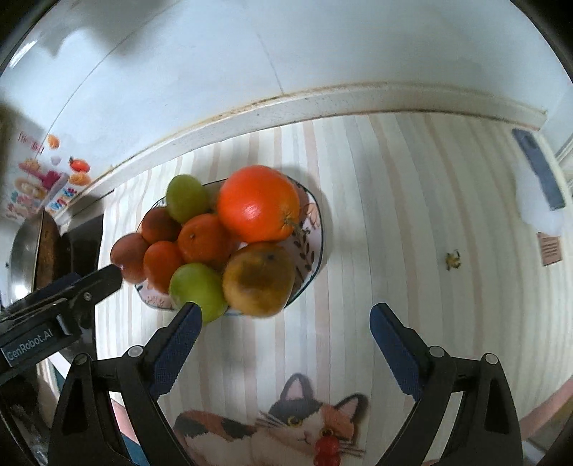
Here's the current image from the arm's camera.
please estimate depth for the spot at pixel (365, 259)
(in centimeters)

about 21.7 cm

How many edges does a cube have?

12 edges

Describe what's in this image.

A wrist-camera view shows black gripper fingers over a striped surface with a fox design, with a plate piled with red, orange, green and brown fruit-like items.

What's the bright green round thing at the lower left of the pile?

It looks like a green fruit, probably an apple or a lime.

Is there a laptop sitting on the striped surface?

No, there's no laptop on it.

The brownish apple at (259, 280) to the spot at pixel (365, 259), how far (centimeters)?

about 11.7 cm

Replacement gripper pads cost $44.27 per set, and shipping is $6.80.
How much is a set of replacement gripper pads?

A set of replacement gripper pads is $44.27.

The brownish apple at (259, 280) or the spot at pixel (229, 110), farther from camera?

the spot at pixel (229, 110)

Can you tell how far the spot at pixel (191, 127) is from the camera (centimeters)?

about 29.3 cm

